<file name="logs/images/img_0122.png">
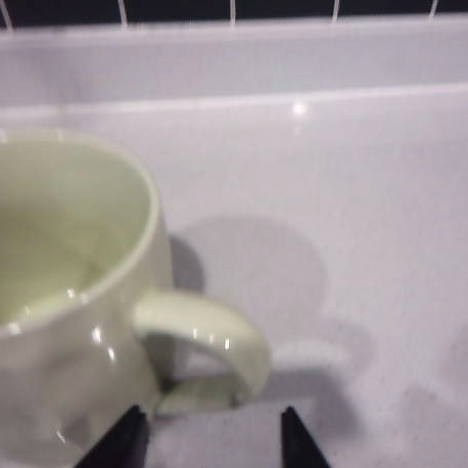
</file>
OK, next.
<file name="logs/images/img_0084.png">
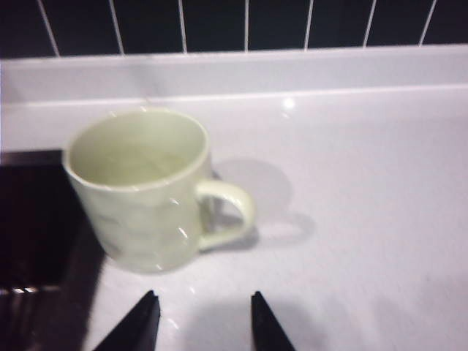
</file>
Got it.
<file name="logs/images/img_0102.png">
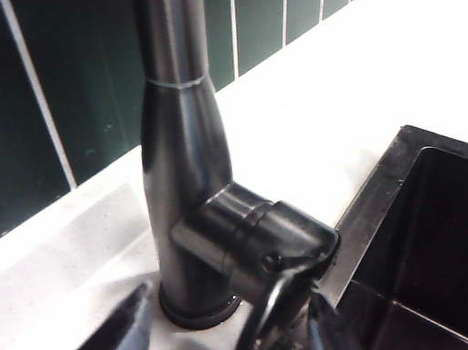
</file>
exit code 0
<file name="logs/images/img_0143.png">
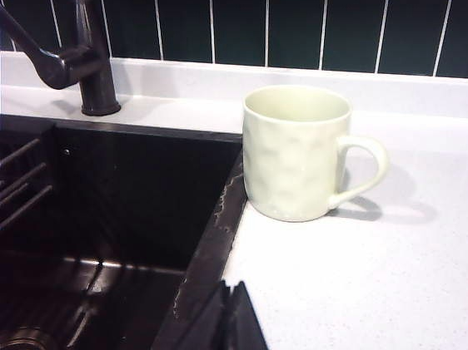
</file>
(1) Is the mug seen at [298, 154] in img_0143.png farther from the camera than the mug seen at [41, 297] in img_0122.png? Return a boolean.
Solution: true
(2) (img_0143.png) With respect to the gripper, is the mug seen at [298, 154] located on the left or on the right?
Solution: right
